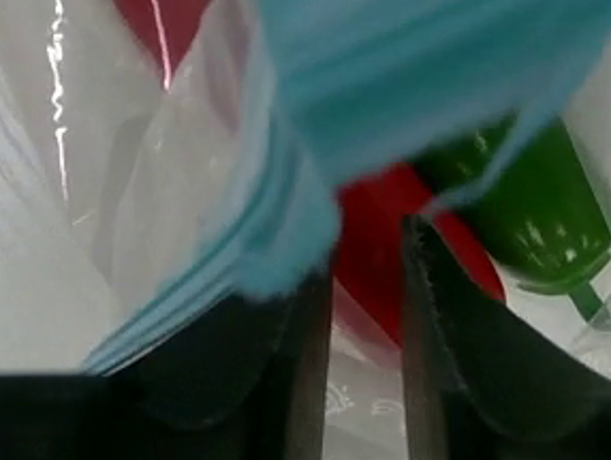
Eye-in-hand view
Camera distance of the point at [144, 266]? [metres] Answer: 0.198
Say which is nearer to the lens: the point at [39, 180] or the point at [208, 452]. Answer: point at [208, 452]
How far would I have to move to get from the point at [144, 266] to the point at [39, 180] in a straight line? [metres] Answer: 0.030
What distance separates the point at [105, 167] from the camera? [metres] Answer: 0.188
